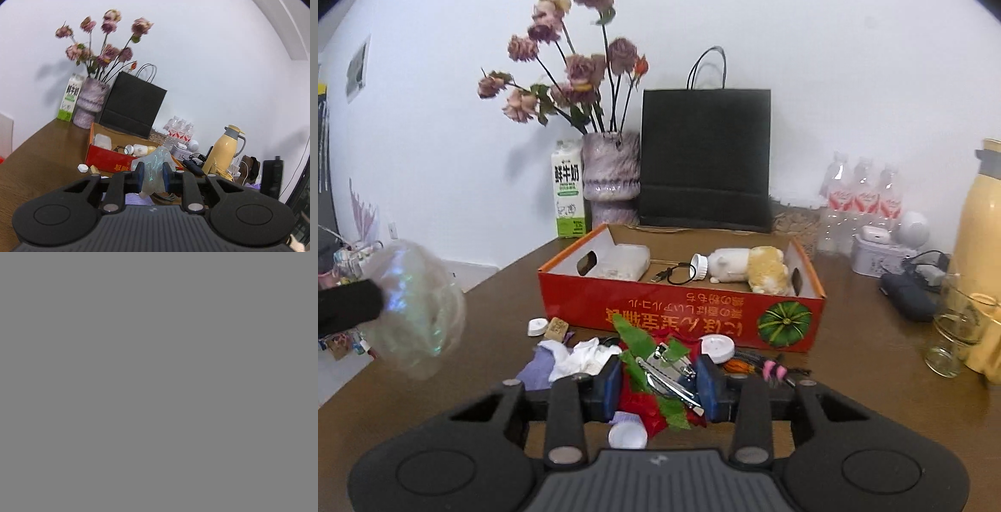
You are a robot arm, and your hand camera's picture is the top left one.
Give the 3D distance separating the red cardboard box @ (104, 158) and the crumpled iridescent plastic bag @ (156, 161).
0.265 m
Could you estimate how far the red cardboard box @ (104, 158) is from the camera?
0.375 m
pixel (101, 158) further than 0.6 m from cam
no
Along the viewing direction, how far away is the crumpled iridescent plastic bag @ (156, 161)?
0.153 m
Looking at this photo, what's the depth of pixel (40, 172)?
0.245 m
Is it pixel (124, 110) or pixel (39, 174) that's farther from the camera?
pixel (124, 110)
